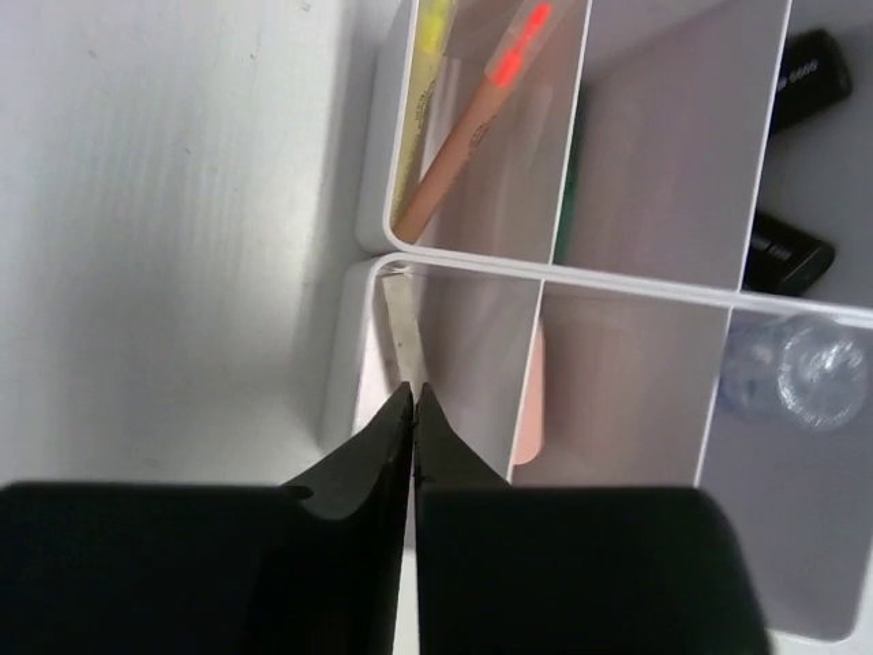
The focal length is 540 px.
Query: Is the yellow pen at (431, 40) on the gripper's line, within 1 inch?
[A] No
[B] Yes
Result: [A]
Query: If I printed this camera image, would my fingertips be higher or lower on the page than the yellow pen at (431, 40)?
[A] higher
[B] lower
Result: [B]
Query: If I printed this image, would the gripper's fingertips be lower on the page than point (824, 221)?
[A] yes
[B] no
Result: [A]
